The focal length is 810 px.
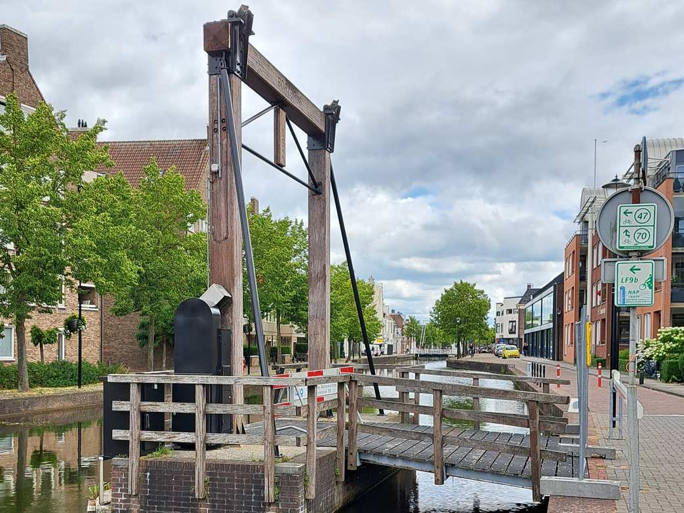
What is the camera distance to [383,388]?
35.6 metres

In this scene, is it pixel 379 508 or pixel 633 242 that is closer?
pixel 633 242

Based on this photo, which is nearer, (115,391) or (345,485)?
(115,391)

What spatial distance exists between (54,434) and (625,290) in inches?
586

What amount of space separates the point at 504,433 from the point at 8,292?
18.9 meters

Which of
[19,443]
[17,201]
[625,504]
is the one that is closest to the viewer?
[625,504]

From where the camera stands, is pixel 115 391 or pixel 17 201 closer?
pixel 115 391

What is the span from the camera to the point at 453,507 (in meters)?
11.7

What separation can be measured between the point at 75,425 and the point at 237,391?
44.4 ft

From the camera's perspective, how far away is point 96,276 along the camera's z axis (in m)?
26.2

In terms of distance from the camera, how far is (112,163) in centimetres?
3010

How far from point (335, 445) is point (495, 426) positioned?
33.8 feet

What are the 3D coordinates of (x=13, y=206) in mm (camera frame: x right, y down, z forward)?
(-10235, -1542, 24830)

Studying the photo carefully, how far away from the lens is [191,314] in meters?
9.14

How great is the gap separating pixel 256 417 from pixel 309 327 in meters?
7.93

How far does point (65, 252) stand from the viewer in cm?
2565

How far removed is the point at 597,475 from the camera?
31.4 feet

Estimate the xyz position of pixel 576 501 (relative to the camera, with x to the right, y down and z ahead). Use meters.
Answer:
(2.38, 2.50, 8.29)

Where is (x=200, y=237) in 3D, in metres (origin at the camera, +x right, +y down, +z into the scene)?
(-6.50, -0.86, 36.80)

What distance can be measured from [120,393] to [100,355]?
31.7 metres

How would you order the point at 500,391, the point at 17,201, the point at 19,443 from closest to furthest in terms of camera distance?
the point at 500,391 → the point at 19,443 → the point at 17,201

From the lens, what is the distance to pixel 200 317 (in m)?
9.12

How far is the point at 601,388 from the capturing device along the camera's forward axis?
3120 centimetres
